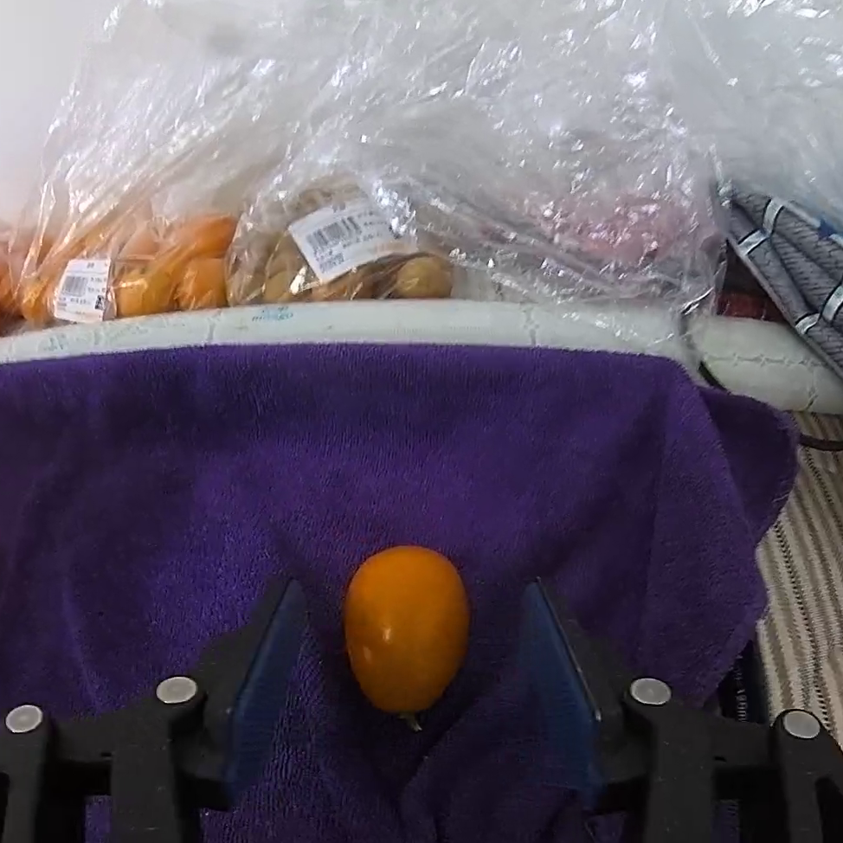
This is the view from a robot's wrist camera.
Prompt: How wide should I open the fingers to get around the oval yellow-orange fruit at (404, 603)? (Unit: cm) Number only.
Response: 3.0

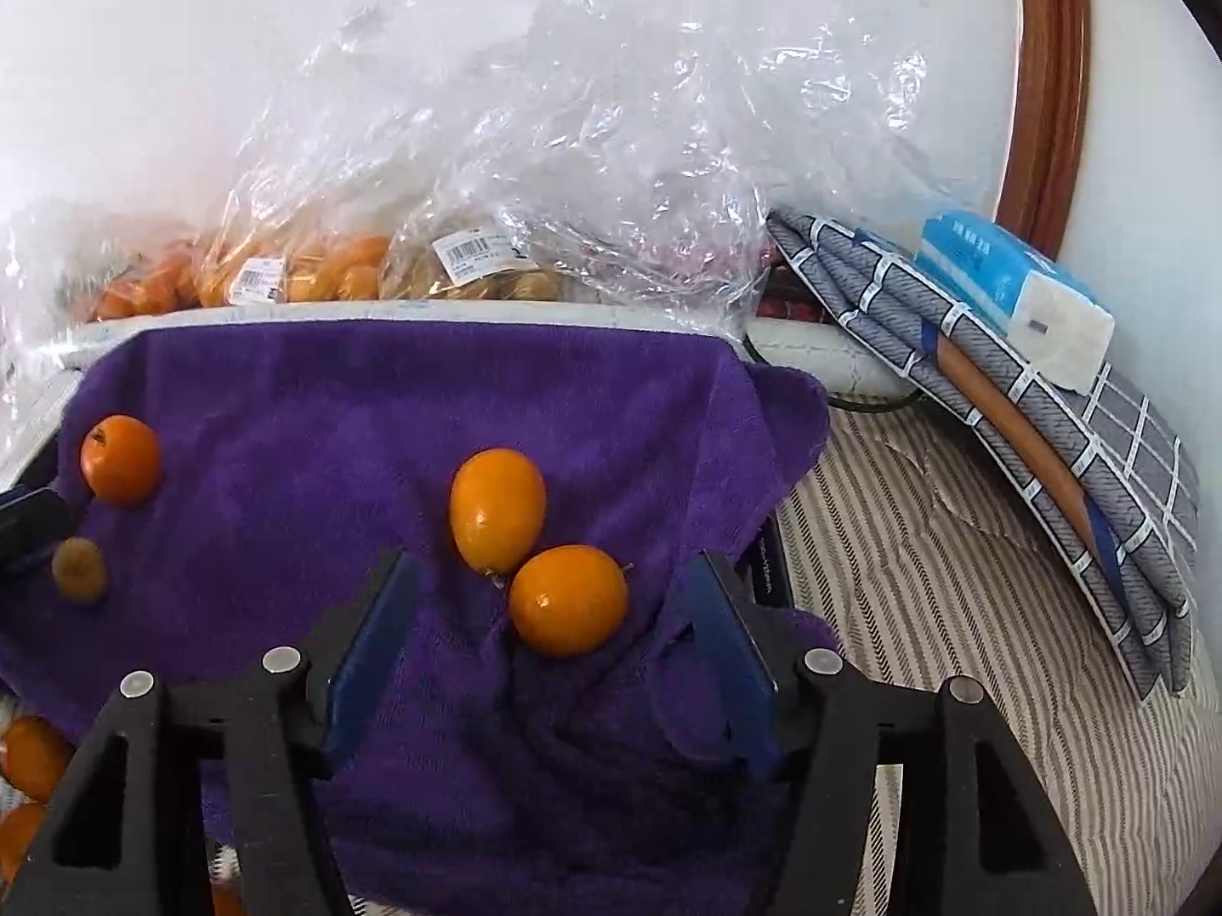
Prompt: How wide should I open the fingers to get around the small orange fruit at (497, 509)? (Unit: cm) Number only.
Response: 3.0

